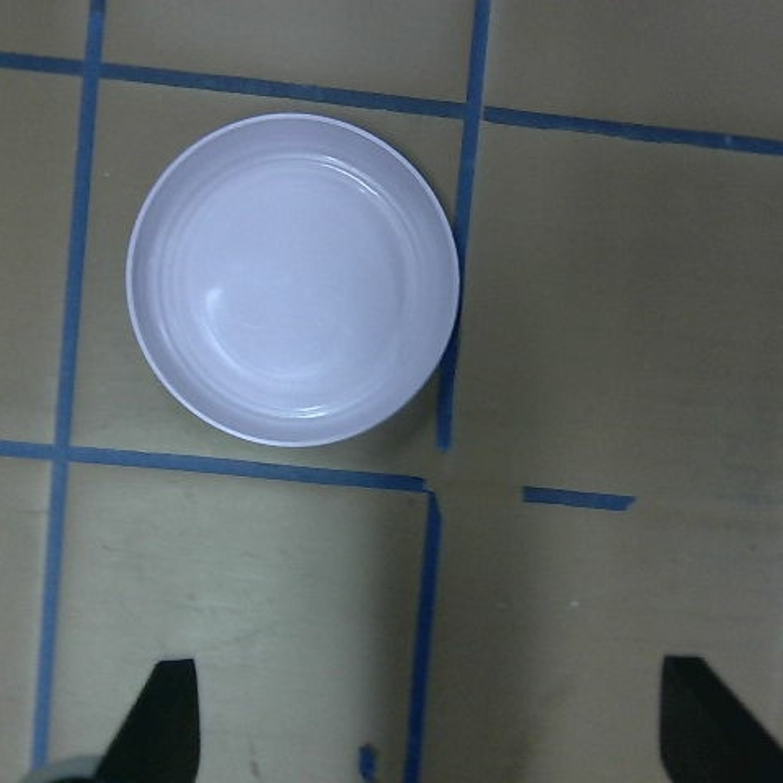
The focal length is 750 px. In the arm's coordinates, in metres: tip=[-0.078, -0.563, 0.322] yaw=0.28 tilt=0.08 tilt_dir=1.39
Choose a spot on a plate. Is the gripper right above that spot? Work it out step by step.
Plate: pixel (292, 256)
Going straight down, the gripper lands at: (376, 464)
Gap right in the picture ≈ -0.052 m
Gap up in the picture ≈ 0.134 m
Picture right, in the arm's axes = (cos(yaw), sin(yaw)) = (cos(0.28), sin(0.28)) = (0.961, 0.276)
Picture up, in the arm's axes = (-sin(yaw), cos(yaw)) = (-0.276, 0.961)
Move = gap right × picture right + gap up × picture up = -0.052 × (0.961, 0.276) + 0.134 × (-0.276, 0.961) = (-0.087, 0.114) m
Goal = tip + move = (-0.078, -0.563) + (-0.087, 0.114) = (-0.165, -0.449) m
Length of the move = √((-0.087)² + 0.114²) = 0.143 m
Lined up (within 0.02 m)? 0.143 ≥ 0.02, so no
